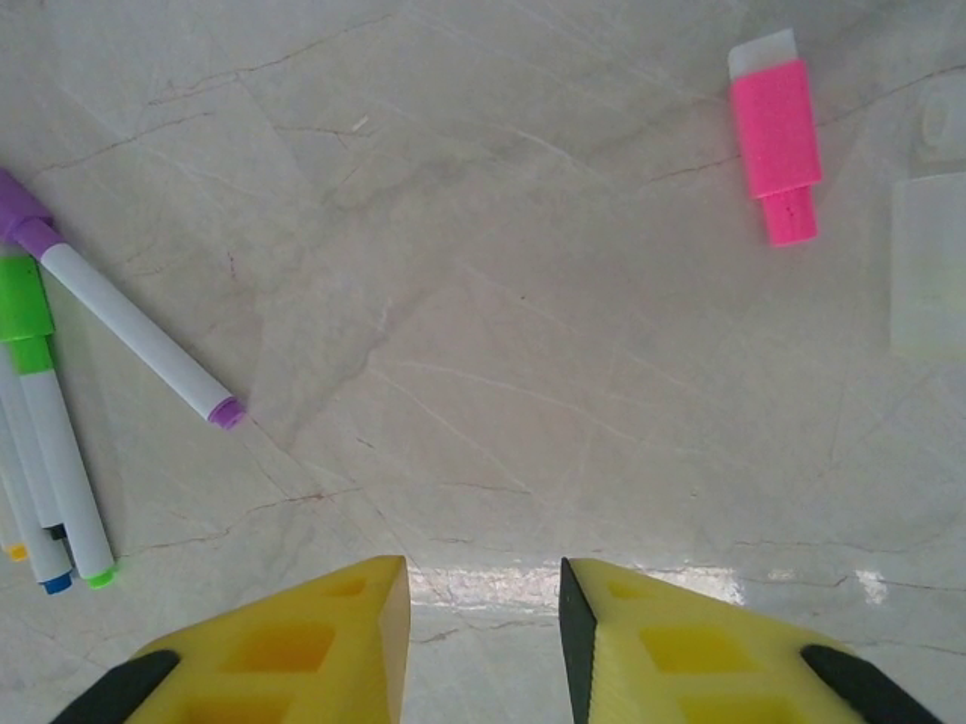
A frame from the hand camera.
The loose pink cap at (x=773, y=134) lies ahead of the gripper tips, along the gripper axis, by 5.8 centimeters.
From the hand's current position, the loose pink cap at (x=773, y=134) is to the right.
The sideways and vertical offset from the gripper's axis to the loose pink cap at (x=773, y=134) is 5.8 centimeters to the right and 6.2 centimeters up.
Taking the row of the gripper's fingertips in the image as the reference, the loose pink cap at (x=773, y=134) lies above it.
